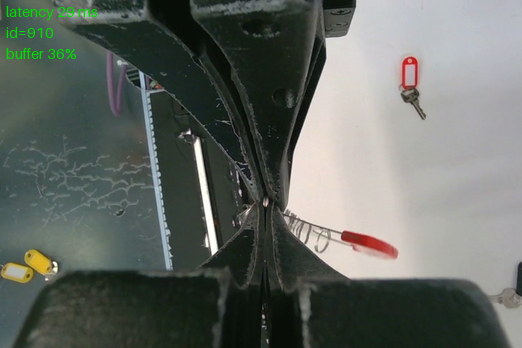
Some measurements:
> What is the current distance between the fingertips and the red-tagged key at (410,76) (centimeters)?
41.5 centimetres
